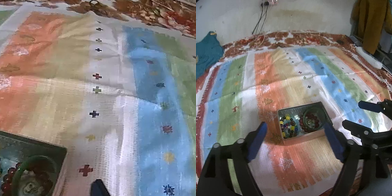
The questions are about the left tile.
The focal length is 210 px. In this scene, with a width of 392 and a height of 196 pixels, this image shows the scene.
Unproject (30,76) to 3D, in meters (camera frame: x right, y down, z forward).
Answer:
(-0.134, -0.046, 0.413)

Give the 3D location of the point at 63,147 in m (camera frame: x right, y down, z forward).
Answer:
(-0.039, 0.056, 0.236)

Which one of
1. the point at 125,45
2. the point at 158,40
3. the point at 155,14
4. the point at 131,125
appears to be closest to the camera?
the point at 131,125

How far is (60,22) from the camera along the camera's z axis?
2.066ft

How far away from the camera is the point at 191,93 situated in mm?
490

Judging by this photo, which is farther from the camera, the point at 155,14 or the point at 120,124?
the point at 155,14

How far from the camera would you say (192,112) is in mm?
435

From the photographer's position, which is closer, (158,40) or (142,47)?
(142,47)

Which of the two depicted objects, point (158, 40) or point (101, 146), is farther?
point (158, 40)

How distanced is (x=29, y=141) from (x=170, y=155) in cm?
23.4

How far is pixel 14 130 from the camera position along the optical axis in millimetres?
321

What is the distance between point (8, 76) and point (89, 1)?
1.832 feet

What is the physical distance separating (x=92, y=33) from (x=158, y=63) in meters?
0.20

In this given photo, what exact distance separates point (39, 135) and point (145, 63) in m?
0.34

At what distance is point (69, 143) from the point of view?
1.054 ft

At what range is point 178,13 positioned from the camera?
0.85 meters

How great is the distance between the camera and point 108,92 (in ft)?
1.35

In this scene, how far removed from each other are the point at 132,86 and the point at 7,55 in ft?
0.96

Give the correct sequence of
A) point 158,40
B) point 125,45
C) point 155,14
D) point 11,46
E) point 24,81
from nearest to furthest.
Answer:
point 24,81
point 11,46
point 125,45
point 158,40
point 155,14

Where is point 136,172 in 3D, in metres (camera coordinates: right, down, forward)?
(0.062, 0.108, 0.306)

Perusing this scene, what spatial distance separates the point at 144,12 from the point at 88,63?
0.48 meters

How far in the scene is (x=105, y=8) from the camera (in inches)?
30.93

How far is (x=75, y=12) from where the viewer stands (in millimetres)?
723
